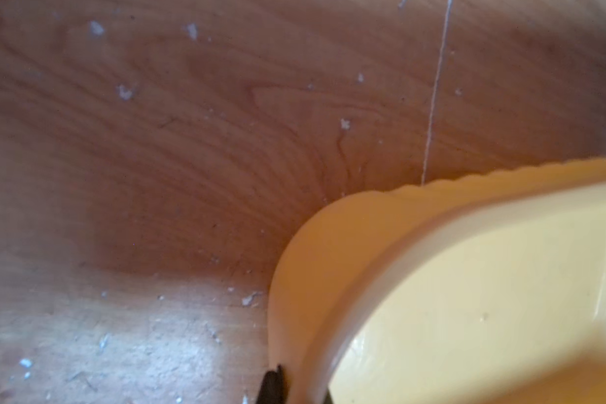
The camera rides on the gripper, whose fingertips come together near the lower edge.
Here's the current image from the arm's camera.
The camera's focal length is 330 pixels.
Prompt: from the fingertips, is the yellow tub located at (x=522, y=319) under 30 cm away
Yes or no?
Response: yes

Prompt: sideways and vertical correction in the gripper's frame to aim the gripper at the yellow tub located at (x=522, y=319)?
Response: right: 12.8 cm, down: 5.3 cm

